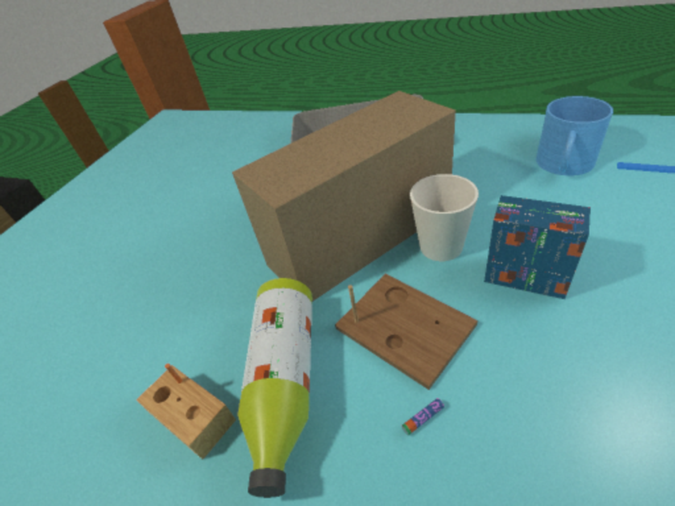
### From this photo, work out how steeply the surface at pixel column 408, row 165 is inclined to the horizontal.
90°.

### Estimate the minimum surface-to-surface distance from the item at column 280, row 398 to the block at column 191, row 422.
0.016 meters.

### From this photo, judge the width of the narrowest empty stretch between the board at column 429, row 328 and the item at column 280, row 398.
0.028 meters.

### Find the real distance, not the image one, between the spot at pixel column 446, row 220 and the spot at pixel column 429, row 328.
0.123 meters.

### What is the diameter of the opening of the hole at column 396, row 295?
0.027 meters.

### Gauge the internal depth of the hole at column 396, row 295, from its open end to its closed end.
0.006 meters.

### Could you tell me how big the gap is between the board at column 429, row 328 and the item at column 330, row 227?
0.033 meters.

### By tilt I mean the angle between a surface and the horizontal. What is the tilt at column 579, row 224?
0°.

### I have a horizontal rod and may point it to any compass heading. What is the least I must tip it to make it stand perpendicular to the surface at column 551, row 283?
0°.

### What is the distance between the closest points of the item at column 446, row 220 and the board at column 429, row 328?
0.057 meters.

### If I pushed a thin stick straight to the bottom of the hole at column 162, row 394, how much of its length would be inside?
0.015 meters.

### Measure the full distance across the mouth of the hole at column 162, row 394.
0.018 meters.

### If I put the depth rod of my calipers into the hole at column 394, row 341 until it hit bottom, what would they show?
0.007 meters.

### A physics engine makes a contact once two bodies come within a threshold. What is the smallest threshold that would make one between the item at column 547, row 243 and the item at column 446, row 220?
0.024 meters.

